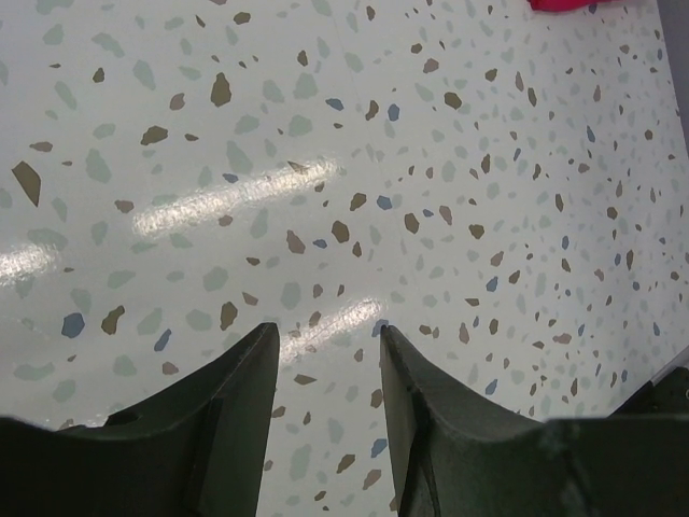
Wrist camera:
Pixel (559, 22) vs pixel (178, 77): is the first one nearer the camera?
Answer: No
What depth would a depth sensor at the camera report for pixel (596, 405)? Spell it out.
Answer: Four hundred ninety-three millimetres
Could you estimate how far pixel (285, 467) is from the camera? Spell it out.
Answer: Three hundred twenty-one millimetres
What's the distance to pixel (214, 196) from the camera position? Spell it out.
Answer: Three hundred one millimetres
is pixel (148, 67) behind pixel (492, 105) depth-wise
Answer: No
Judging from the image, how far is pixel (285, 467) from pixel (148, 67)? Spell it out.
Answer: Three hundred six millimetres
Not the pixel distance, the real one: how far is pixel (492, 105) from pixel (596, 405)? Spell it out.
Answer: Three hundred sixty-eight millimetres
